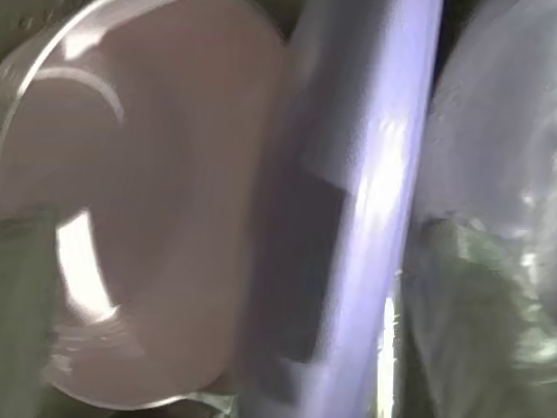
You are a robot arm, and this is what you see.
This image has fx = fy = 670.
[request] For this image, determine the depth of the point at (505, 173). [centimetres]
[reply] 29.6
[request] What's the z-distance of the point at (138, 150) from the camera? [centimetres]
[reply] 25.3
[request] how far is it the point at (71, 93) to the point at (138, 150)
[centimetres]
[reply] 3.5
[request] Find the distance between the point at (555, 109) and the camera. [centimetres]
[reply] 28.7
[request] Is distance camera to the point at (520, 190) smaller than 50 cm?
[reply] yes
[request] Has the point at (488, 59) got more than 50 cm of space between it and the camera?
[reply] no
